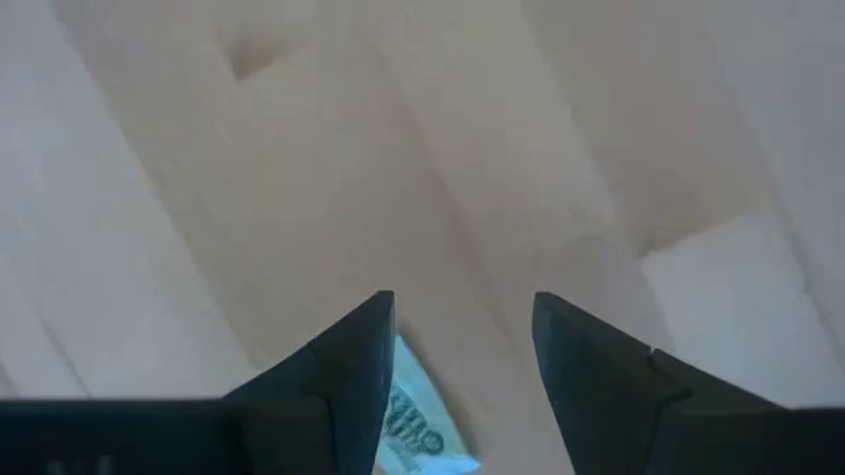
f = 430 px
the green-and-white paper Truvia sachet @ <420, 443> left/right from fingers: Left by 0.011m
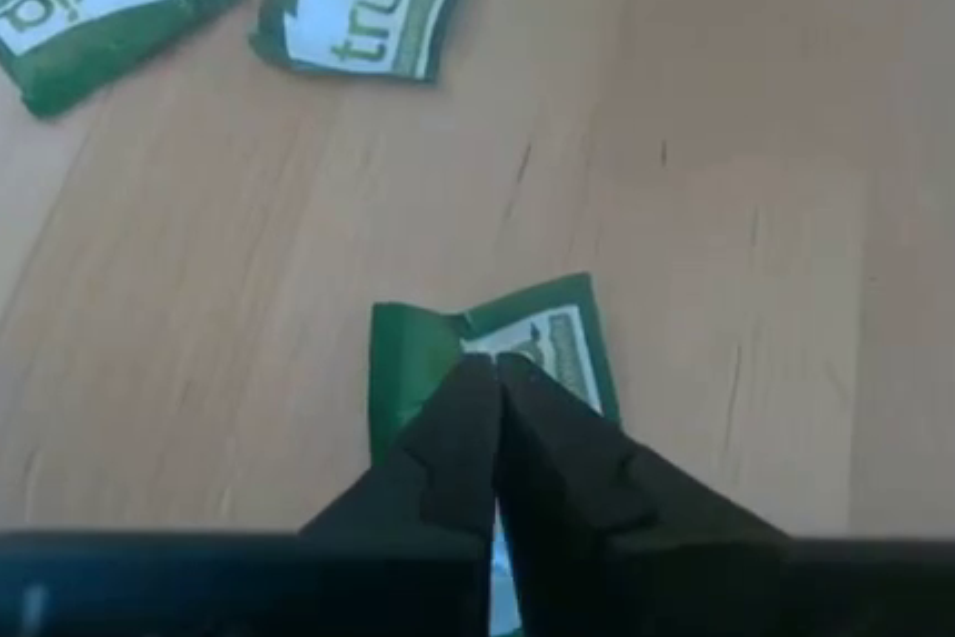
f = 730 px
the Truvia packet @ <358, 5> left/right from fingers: Left by 0.023m
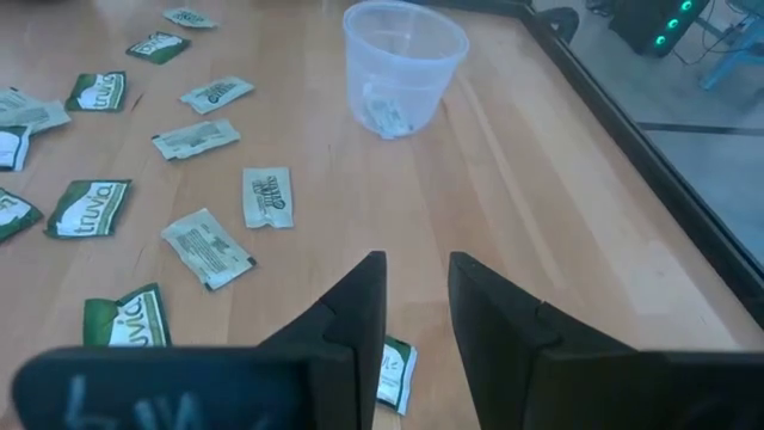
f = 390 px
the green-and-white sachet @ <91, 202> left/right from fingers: Left by 0.204m
